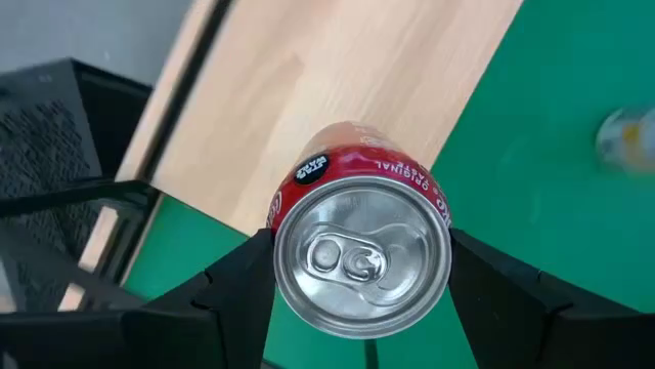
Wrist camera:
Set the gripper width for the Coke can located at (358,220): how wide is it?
Roughly 0.062 meters.

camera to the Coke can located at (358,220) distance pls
Roughly 0.104 meters.

